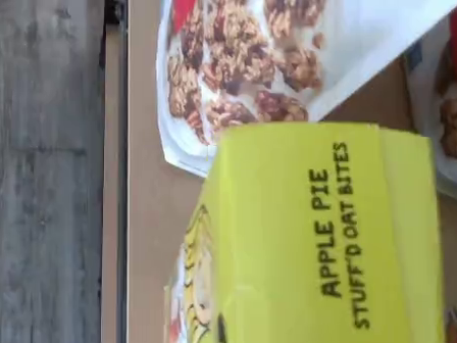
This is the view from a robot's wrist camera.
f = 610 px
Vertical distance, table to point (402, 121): 0.000 m
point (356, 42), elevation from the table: 0.128 m
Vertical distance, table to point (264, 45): 0.100 m
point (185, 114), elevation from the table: 0.038 m
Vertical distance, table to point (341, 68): 0.117 m
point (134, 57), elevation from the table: 0.000 m
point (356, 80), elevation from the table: 0.118 m
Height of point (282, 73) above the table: 0.098 m
